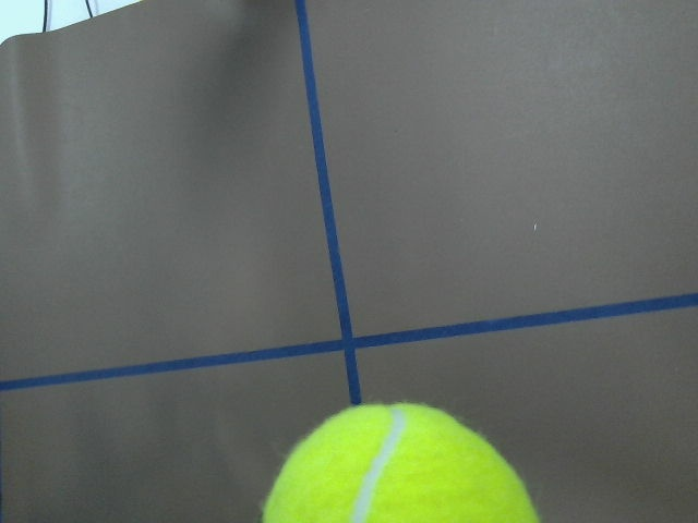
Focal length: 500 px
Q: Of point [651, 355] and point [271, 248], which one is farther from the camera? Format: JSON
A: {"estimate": "point [271, 248]"}
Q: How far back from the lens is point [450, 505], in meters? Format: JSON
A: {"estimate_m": 0.095}
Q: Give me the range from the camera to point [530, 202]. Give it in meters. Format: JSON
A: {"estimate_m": 0.447}
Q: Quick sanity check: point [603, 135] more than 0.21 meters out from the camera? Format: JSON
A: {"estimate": true}
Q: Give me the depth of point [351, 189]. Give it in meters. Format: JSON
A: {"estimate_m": 0.491}
